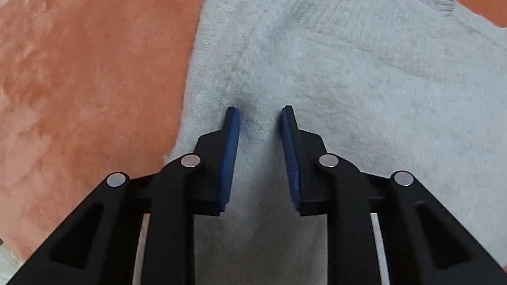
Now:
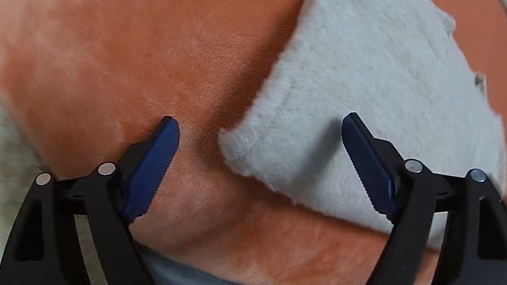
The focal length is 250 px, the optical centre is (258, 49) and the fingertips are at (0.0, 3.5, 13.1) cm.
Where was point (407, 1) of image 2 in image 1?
[338, 41]
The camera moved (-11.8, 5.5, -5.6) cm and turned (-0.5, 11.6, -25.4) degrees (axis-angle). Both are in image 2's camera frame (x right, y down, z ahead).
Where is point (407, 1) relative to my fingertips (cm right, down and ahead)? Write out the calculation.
Match in image 1: (338, 41)
Lens distortion: too large to triangulate
Depth ≈ 20.2 cm
Right of the camera ≈ 13.9 cm
Down from the camera ≈ -4.5 cm
Offset = (right, down, depth) − fingertips = (13.9, -4.5, 20.2) − (0.0, 3.5, 13.1) = (13.9, -8.0, 7.1) cm
Would closing now pinch that exact spot? no
